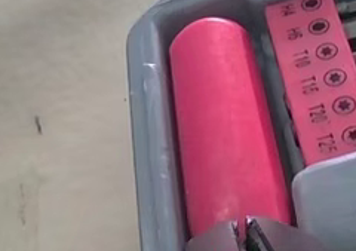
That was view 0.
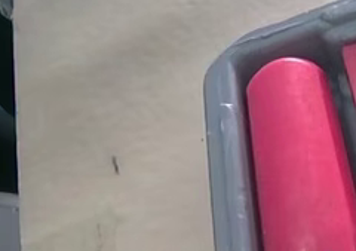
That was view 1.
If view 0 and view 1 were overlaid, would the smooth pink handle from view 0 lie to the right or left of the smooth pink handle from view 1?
left
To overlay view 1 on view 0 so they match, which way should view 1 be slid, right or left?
left
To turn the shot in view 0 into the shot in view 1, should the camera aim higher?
yes
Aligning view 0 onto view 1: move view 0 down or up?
down
